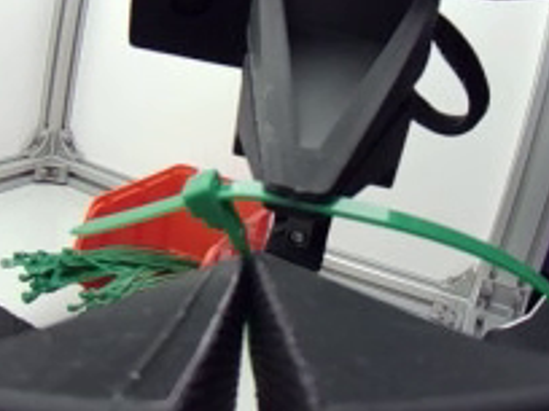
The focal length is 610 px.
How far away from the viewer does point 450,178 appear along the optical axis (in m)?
0.779

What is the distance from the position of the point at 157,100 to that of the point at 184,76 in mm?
61

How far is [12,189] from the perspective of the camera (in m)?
0.888

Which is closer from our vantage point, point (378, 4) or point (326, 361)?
point (326, 361)

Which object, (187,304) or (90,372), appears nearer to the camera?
(90,372)

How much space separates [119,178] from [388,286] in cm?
44.4

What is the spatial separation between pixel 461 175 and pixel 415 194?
6.7cm

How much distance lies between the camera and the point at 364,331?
2.58 inches

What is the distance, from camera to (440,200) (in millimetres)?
792

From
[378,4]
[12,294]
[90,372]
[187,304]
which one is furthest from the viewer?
[12,294]

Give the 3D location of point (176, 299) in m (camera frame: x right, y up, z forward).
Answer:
(-0.013, -0.013, 0.080)

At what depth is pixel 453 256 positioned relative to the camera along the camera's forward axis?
2.637 feet

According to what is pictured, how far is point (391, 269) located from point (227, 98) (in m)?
0.336

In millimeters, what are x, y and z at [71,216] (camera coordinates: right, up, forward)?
(-294, -21, 855)

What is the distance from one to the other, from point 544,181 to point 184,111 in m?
0.518

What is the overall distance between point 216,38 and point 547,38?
1.913 feet

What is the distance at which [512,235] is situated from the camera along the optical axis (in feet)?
2.394

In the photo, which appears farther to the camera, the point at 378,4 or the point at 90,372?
the point at 378,4

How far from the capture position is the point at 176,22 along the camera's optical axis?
7.74 inches

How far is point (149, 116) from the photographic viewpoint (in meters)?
0.915

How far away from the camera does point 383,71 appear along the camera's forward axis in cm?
12.6

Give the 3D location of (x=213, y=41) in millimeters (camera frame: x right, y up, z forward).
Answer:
(-20, 55, 199)

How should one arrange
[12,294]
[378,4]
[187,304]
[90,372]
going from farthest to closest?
1. [12,294]
2. [378,4]
3. [187,304]
4. [90,372]
